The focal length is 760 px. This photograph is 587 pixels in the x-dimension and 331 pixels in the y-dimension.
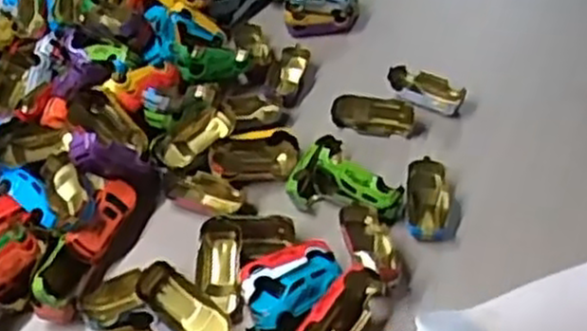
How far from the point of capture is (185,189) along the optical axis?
0.56 meters

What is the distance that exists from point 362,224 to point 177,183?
140mm

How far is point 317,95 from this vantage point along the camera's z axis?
0.63 meters

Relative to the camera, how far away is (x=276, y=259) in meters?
0.49

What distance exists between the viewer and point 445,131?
597 mm

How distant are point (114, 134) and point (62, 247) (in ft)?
0.32

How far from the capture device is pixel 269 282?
0.48 m

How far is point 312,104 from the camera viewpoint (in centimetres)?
62.8

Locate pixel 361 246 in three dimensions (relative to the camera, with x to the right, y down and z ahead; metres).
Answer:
(0.045, 0.053, 0.516)

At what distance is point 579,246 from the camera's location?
0.57m

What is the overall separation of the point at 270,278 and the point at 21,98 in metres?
0.28

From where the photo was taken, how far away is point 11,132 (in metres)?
0.55

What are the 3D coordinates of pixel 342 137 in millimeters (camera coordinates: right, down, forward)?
(39, -23, 611)

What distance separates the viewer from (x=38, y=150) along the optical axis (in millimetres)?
571

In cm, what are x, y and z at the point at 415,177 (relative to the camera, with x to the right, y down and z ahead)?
(8.7, 0.8, 55.6)

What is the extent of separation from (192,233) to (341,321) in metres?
0.14
